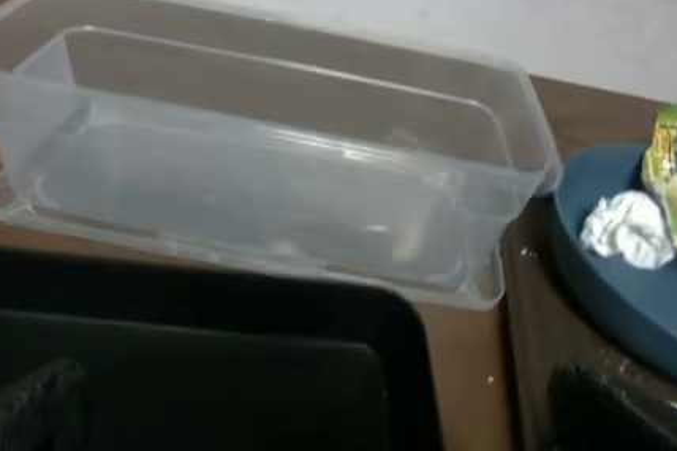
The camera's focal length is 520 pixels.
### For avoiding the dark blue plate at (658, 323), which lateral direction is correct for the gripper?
Left.

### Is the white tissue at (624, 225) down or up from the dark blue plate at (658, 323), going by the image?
Up.

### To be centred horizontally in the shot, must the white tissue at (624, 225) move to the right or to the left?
Left.

